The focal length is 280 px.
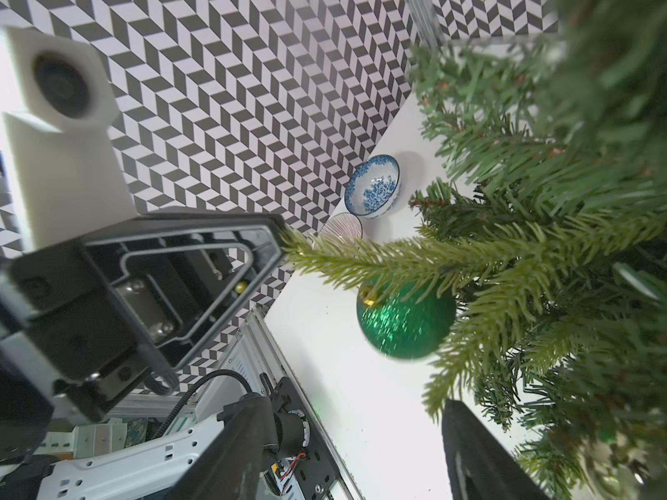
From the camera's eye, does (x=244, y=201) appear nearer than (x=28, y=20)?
No

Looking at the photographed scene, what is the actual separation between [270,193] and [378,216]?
24.5 centimetres

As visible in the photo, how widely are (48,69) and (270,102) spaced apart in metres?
0.480

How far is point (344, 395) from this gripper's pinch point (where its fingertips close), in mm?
402

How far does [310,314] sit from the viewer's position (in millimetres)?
567

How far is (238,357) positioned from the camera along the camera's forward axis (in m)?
0.641

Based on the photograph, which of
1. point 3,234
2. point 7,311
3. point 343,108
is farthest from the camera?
point 343,108

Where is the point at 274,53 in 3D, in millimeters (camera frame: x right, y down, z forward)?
(-108, -334, 513)

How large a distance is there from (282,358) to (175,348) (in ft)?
1.530

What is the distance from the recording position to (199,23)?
1.420ft

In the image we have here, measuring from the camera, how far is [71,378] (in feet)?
0.335

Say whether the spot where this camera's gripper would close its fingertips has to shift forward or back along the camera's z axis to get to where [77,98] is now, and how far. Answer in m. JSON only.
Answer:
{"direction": "forward", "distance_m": 0.020}

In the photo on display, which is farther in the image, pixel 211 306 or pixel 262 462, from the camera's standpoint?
pixel 262 462

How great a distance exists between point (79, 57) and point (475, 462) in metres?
0.191

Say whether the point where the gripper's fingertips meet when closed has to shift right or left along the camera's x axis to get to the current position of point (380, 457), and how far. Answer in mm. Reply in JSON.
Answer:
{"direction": "right", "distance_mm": 64}

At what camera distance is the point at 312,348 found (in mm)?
531

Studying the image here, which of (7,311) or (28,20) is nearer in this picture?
(7,311)

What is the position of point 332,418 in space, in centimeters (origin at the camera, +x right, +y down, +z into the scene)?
(-0.2, 25.8, 45.5)

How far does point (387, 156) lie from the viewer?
1.828ft

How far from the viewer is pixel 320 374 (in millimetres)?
501

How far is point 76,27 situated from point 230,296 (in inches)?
19.17

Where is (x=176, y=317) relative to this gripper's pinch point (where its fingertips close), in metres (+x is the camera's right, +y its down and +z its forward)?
(-0.070, -0.025, 0.027)

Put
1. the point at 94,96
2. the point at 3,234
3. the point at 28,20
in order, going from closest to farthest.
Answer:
1. the point at 94,96
2. the point at 28,20
3. the point at 3,234

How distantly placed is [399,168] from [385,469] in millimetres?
455

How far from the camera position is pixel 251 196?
1.965 feet

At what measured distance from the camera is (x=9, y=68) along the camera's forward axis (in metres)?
0.099

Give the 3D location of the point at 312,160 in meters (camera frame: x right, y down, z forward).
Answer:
(-0.050, -0.192, 0.649)
